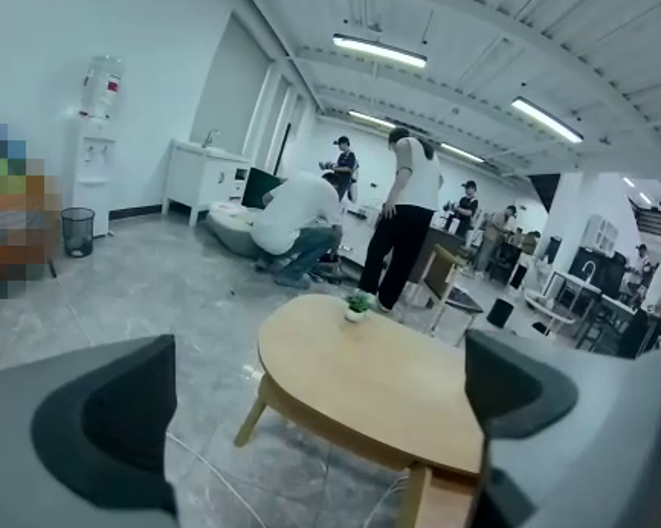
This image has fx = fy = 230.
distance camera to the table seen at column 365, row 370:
0.60 m
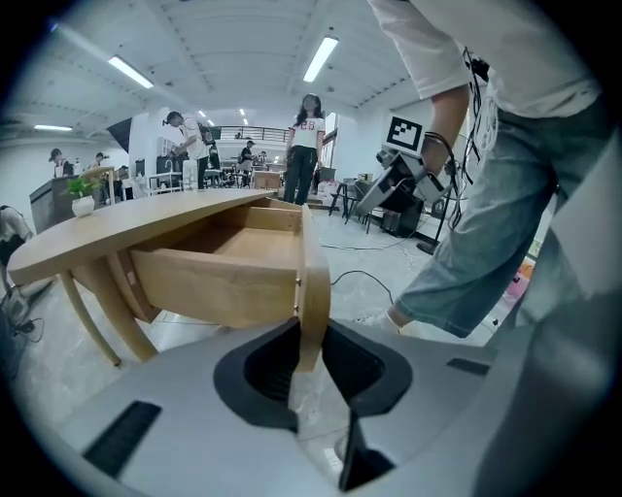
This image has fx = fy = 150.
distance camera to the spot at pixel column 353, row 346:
0.07 m
